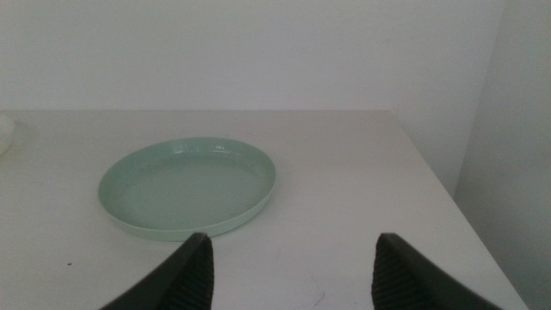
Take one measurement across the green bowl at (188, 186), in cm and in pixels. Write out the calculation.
True size: about 18.4 cm
Edges: (101, 203), (275, 174)
Apparent size = sqrt((275 - 101)^2 + (203 - 174)^2) = 176 px
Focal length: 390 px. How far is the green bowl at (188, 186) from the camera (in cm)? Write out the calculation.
Distance from the camera = focal length * true size / apparent size = 390 * 18.4 / 176 = 40.8 cm
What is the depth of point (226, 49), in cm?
59.8
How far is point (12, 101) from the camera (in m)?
0.638
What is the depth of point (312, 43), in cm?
59.5
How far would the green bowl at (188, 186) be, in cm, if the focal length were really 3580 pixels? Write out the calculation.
Distance from the camera = focal length * true size / apparent size = 3580 * 18.4 / 176 = 374.3 cm
